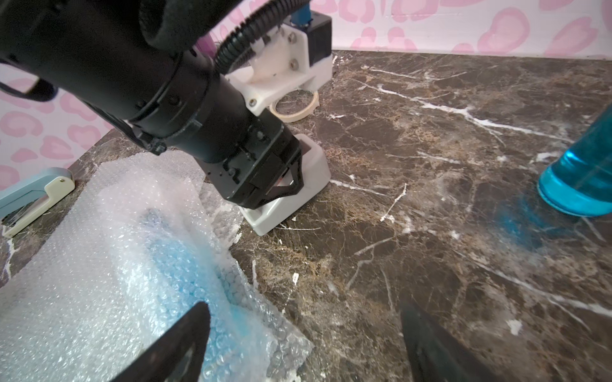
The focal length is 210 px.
Q1. What's the left/right, up/down, in/out move that gets the jaws onto the pale masking tape roll?
A1. Roughly 1.2 cm left, 3.3 cm up and 31.6 cm forward.

Q2. Along the gripper's pointing direction, would the bubble wrap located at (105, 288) lie beyond a 8 cm advance? Yes or no?
A2. Yes.

Q3. What lateral offset do the fingertips have to make up to be aligned with the bubble wrap?
A3. Should be 27.8 cm left.

